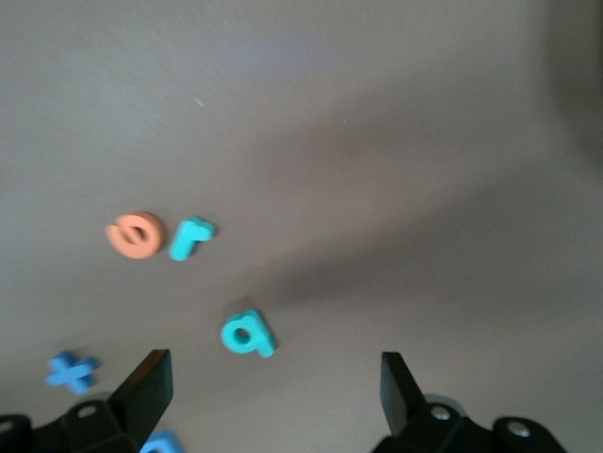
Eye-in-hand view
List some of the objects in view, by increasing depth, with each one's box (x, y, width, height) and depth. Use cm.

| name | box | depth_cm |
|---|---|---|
| blue plastic letter | [170, 216, 45, 45] | 19.8 |
| blue plastic letter | [221, 310, 55, 48] | 22.7 |
| blue plus sign | [46, 351, 52, 43] | 23.0 |

